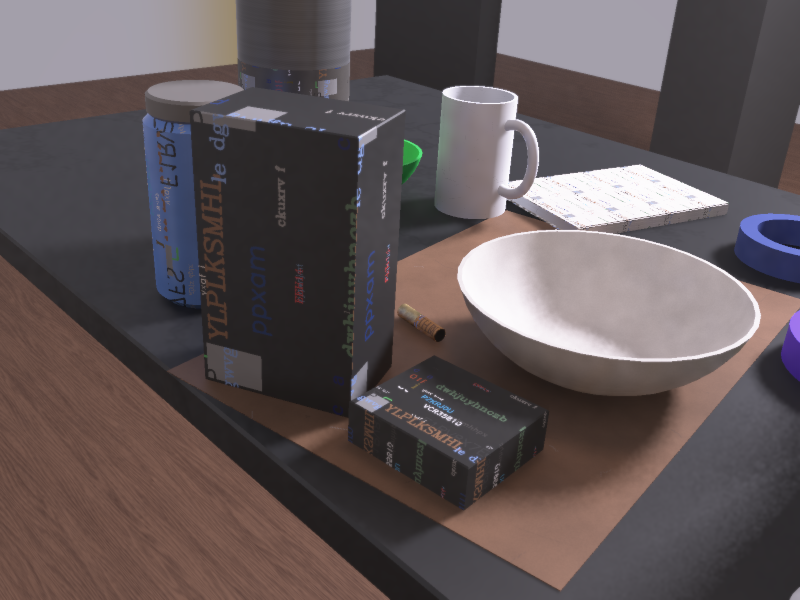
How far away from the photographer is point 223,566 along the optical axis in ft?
5.19

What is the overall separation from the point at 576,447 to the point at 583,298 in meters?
0.17

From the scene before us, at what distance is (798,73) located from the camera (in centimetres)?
284.2

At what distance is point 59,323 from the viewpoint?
236.5 cm

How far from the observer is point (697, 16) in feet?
8.81

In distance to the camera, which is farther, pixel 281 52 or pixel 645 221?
pixel 645 221

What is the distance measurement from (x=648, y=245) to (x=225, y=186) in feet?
1.06

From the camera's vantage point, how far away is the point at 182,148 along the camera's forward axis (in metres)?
0.56

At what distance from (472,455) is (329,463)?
83 millimetres

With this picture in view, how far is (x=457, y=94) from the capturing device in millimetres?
816

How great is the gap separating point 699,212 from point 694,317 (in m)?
0.28

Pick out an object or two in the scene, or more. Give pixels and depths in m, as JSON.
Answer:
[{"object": "mug", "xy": [480, 152], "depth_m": 0.779}, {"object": "box", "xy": [448, 429], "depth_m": 0.452}]

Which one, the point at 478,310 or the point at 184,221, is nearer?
the point at 478,310

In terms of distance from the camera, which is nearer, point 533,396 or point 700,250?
point 533,396

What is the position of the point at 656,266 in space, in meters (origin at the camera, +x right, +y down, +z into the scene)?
(0.188, -0.025, 0.626)

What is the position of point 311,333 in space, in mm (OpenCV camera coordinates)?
(-51, 19, 489)

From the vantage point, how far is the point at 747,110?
2687mm

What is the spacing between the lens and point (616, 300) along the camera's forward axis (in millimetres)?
630
